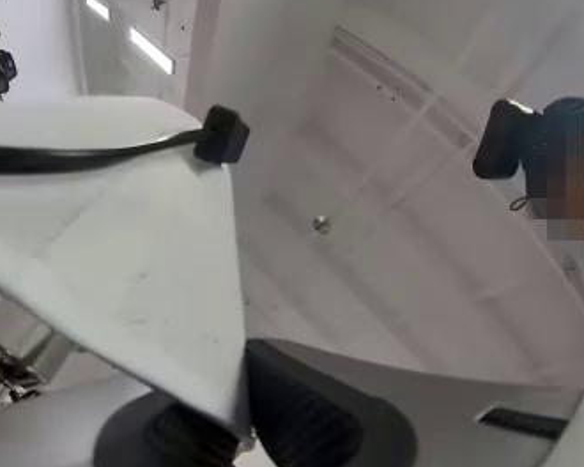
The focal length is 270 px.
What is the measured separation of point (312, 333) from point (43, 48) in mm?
8556

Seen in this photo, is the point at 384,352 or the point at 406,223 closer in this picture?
the point at 406,223

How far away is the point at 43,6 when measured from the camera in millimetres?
2861

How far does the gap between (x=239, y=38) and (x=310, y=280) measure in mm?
3629

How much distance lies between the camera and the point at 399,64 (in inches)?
73.07

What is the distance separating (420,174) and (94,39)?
6.98 m

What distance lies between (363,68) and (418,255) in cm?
203.1

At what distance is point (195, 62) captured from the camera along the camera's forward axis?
1465 millimetres

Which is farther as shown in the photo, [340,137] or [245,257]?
[245,257]

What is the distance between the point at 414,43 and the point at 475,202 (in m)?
1.45

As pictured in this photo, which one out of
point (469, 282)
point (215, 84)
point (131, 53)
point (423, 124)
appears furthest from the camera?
point (131, 53)

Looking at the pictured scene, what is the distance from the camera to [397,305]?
3540 millimetres

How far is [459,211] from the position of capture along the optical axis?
244.7cm

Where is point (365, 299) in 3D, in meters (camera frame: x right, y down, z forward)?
(1.060, 0.946, 3.858)

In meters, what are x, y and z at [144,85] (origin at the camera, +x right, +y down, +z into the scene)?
(-2.832, -2.962, 4.275)

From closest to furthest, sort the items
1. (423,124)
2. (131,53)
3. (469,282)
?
(423,124)
(469,282)
(131,53)

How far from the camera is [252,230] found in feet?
15.21

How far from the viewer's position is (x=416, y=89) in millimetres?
1840

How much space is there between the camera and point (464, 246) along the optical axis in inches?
102.12

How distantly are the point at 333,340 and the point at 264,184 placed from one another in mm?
3067

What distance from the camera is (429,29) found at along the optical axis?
161.0 cm

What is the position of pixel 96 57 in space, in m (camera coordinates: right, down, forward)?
(-4.461, -4.222, 4.430)

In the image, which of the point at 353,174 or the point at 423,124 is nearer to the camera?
the point at 423,124
